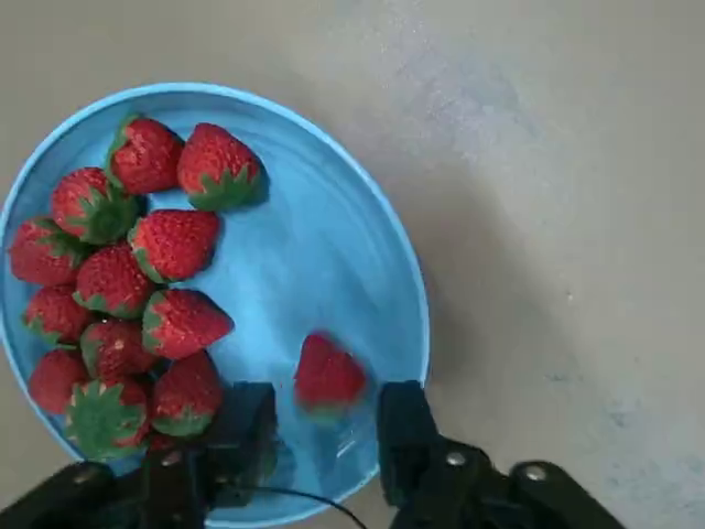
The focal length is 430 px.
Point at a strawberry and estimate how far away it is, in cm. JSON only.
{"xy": [218, 168], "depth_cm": 16.0}
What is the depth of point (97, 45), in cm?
18.8
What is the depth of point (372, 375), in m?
0.188
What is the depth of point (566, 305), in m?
0.181
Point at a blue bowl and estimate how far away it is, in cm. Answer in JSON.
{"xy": [320, 258], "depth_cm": 18.8}
